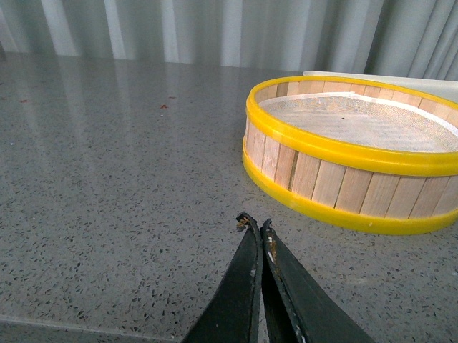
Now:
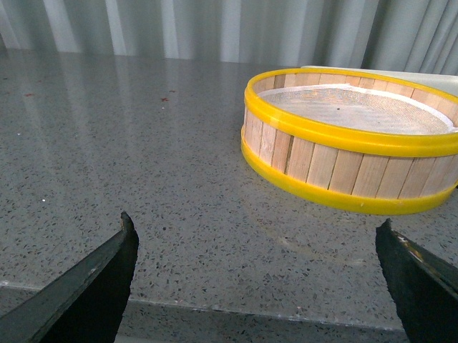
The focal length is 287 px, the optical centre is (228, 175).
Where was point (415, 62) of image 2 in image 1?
[420, 66]
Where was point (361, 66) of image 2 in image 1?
[365, 69]
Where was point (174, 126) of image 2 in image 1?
[173, 136]
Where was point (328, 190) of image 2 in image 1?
[334, 208]
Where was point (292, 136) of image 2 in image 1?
[296, 151]
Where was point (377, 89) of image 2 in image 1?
[383, 98]
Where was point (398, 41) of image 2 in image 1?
[402, 46]
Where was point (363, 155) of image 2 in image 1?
[372, 173]
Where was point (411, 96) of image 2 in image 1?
[418, 105]
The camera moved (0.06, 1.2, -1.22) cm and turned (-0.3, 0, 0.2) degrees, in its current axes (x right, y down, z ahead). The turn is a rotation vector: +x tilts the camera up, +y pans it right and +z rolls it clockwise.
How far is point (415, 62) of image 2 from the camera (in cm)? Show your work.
Same point in image 1: (420, 66)
Lens distortion: small
With the camera's turn undone = (420, 66) rotated by (0.3, 0, -0.2) degrees = (420, 64)
Shift in x = 420 - 415 = 5 px, too small to triangulate
Depth ≈ 70.5 cm
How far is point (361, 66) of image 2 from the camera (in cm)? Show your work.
Same point in image 1: (365, 69)
Lens distortion: small
With the camera's turn undone = (365, 69) rotated by (0.3, 0, -0.2) degrees = (365, 67)
Shift in x = 365 - 361 = 4 px, too small to triangulate
Depth ≈ 74.8 cm
